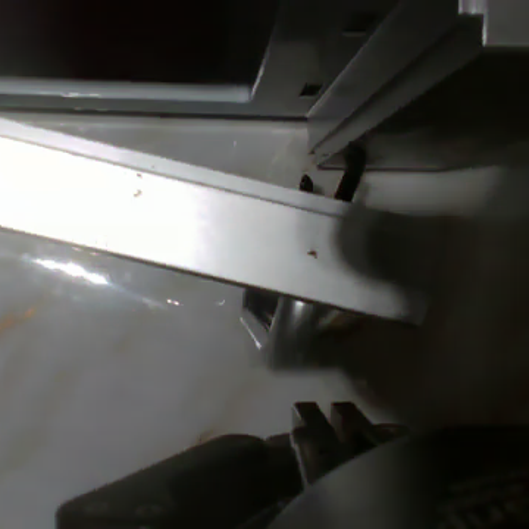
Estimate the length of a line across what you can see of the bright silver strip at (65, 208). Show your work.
Actual size ~ 2.2 cm
Endpoints: (58, 239), (78, 155)
Size in pixels = sqrt((78 - 58)**2 + (239 - 155)**2) = 86 px
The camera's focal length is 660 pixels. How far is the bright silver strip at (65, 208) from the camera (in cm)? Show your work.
Depth = focal length * actual size / size in pixels = 660 * 2.2 / 86 = 16.9 cm
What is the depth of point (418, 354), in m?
0.45
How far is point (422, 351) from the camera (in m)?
0.45
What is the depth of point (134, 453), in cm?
44.5
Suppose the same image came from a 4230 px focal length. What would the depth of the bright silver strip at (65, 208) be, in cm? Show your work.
Depth = focal length * actual size / size in pixels = 4230 * 2.2 / 86 = 108.2 cm
